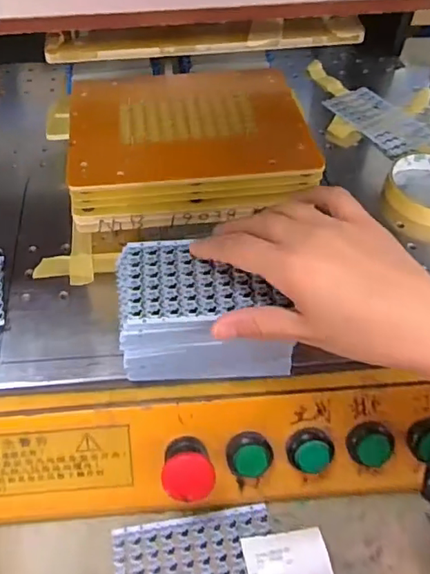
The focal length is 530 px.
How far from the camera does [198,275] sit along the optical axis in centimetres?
35.6

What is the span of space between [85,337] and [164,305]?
106 mm

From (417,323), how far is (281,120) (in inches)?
8.91

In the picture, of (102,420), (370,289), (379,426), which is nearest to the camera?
(370,289)

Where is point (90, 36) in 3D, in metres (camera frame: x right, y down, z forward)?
(-0.076, -0.155, 0.301)

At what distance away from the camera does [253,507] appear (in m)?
0.435

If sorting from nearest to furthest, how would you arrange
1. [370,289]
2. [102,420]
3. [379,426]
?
1. [370,289]
2. [102,420]
3. [379,426]

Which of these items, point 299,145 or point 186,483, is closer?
point 186,483

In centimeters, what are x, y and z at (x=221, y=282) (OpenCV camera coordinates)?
(0.3, -0.5, 35.4)

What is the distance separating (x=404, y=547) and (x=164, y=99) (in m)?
0.385

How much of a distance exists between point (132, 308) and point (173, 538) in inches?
7.20

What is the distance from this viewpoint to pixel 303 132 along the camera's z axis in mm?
438

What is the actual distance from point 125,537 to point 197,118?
324 mm

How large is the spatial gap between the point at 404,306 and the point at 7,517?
1.025 ft

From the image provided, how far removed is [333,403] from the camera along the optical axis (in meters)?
0.404

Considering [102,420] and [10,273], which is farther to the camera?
[10,273]

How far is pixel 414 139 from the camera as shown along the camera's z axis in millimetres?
577

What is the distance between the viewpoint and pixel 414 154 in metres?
0.534

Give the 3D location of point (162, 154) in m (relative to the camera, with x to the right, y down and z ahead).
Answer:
(-0.042, -0.107, 0.413)

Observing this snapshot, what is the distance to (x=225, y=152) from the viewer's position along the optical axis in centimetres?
42.2

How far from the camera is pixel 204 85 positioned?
18.25 inches

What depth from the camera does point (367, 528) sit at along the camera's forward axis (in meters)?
0.435
